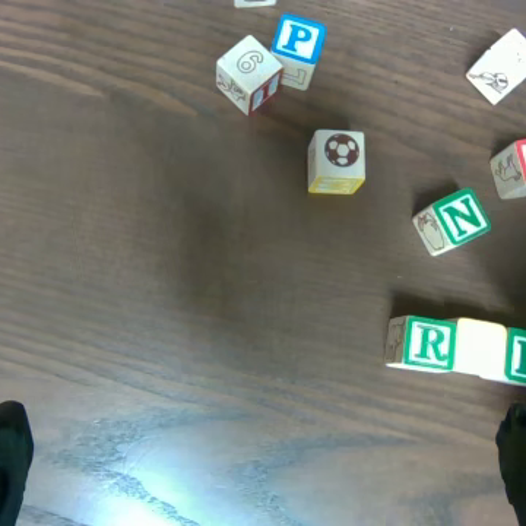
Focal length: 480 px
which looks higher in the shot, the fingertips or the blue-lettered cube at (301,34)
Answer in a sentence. In the shot, the blue-lettered cube at (301,34) appears higher than the fingertips.
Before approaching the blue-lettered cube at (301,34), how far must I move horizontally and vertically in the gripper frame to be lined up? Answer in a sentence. In gripper coordinates, pointing the fingers straight at the blue-lettered cube at (301,34) calls for a shift of 2.6 centimetres to the right and 7.1 centimetres up.
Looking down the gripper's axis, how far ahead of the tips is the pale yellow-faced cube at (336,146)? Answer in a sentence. For the fingertips to be even with the pale yellow-faced cube at (336,146), the arm must advance 21.5 centimetres.
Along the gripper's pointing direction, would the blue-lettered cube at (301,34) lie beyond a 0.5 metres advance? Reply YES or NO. NO.
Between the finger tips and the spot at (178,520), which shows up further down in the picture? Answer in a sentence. The spot at (178,520) is further down in the picture.
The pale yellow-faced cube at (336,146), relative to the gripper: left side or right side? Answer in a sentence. To center on the pale yellow-faced cube at (336,146), the arm must translate right.
